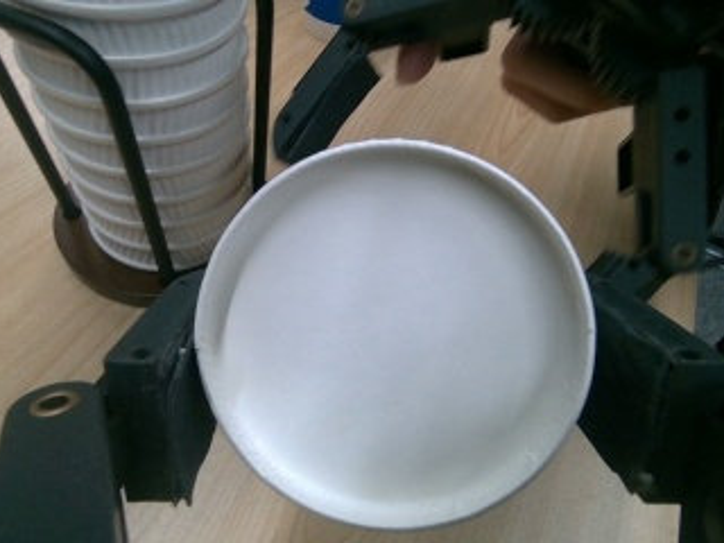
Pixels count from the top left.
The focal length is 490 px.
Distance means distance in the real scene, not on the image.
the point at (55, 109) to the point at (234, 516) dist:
157 millimetres.
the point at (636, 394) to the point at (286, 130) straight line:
109 millimetres.
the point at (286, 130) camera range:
141 millimetres.
